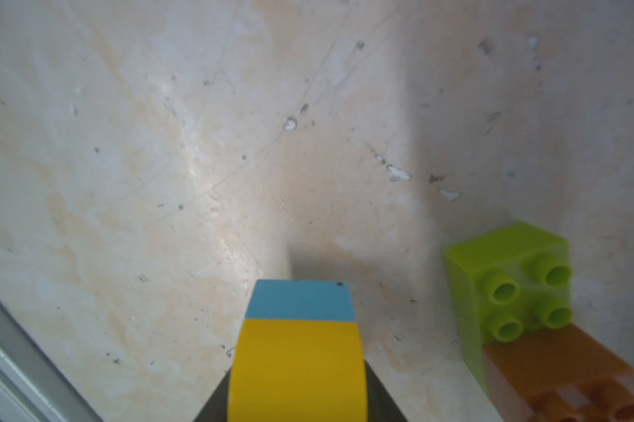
Tell me how far the end effector's fingertips are from the long lime-green brick near column 498, row 252. Answer in millimetres. Format: JSON

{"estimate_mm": 82}

What planar move lines the claw up with the blue brick near column 300, row 301, no forward motion? Answer in millimetres. Format: JSON Positive means left and up.

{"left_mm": 1, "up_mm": 31}

Is the tool tip left of the brown brick near column 558, row 357? Format: JSON

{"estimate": true}

Robot, how far are your fingertips from the yellow brick near column 297, row 376? Answer in millimetres. Format: JSON

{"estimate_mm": 33}

Give me the range from the camera to the brown brick near column 558, row 357. Answer in millimetres. Format: JSON

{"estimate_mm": 81}

How should the TCP move vertically in its camera image, up or down, to point straight at the brown brick near column 558, row 357? Format: JSON

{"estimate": "up"}

